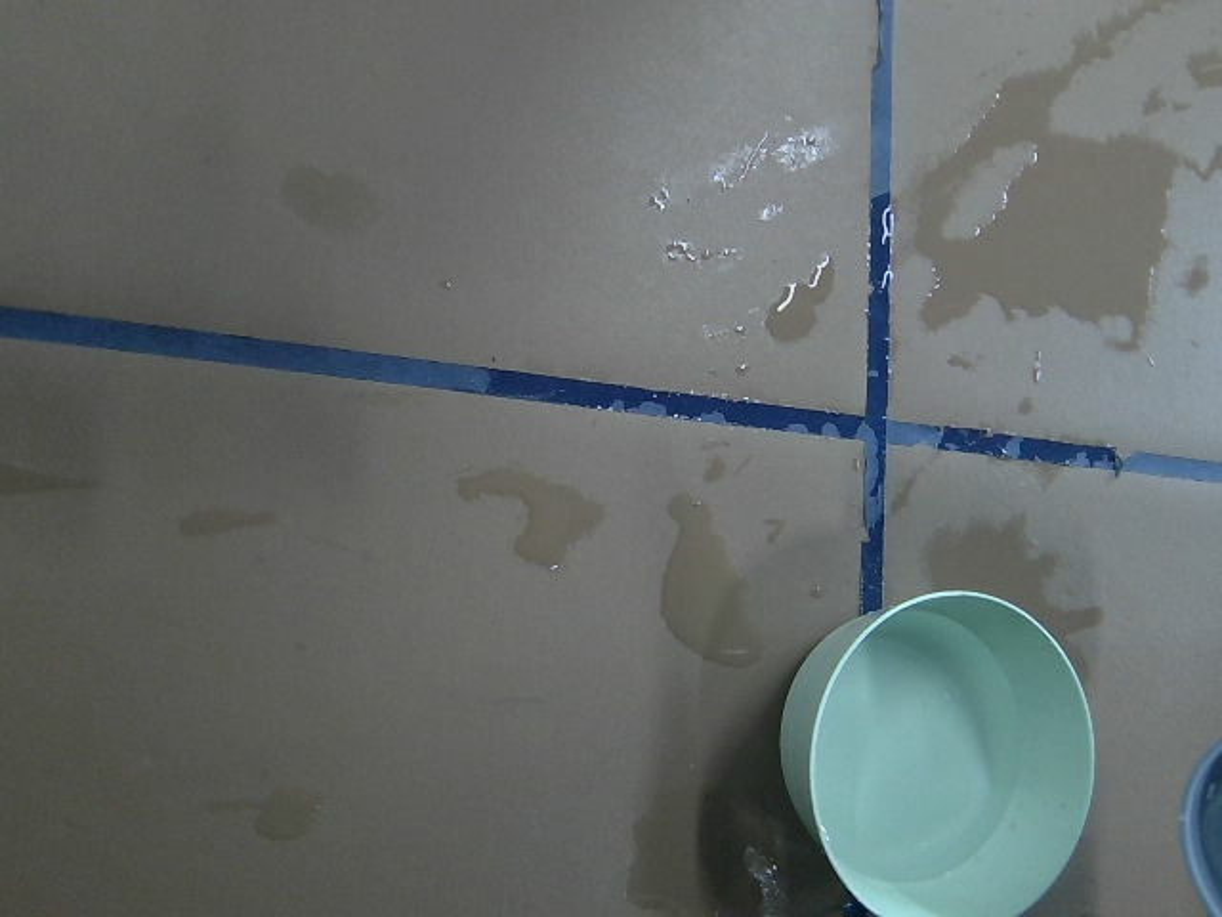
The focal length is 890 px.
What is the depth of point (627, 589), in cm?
33.0
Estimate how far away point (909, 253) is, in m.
0.380
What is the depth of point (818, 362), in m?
0.362
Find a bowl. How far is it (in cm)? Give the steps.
Pixel: (940, 740)
Edge pixels: (781, 754), (1093, 754)
Span in the image = 1093 - 781 = 312 px
Real span ≈ 12.0 cm
Distance from the camera = focal length * real span / span in the image = 890 * 12.0 / 312 = 34.2 cm
